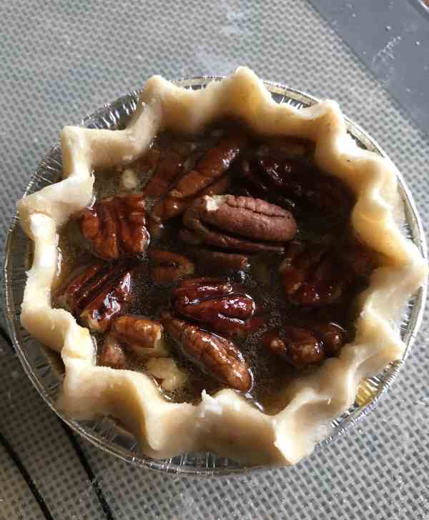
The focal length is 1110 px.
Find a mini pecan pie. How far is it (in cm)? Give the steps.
Pixel: (219, 271)
Edge pixels: (33, 268), (425, 273)
Span in pixels = √((425 − 33)² + (273 − 268)²) = 392 px
Physical span ≈ 10.9 cm
Distance = focal length × physical span / span in pixels = 1110 × 10.9 / 392 = 30.9 cm
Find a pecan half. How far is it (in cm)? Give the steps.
Pixel: (296, 186)
Edge pixels: (239, 166), (352, 204)
Span in pixels = √((352 − 239)² + (204 − 166)²) = 119 px
Physical span ≈ 3.4 cm
Distance = focal length × physical span / span in pixels = 1110 × 3.4 / 119 = 31.7 cm
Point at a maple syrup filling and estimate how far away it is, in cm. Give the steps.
Pixel: (254, 269)
Edge pixels: (68, 223), (362, 289)
Span in pixels = √((362 − 68)² + (289 − 223)²) = 301 px
Physical span ≈ 8.4 cm
Distance = focal length × physical span / span in pixels = 1110 × 8.4 / 301 = 31.0 cm
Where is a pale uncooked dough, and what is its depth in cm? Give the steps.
Pixel: (224, 407)
Edge pixels: (215, 450), (241, 67)
Span in pixels = √((241 − 215)² + (450 − 67)²) = 384 px
Physical span ≈ 10.4 cm
Distance = focal length × physical span / span in pixels = 1110 × 10.4 / 384 = 30.1 cm
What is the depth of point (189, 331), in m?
0.298
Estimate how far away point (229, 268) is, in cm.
30.8
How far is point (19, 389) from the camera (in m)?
0.340
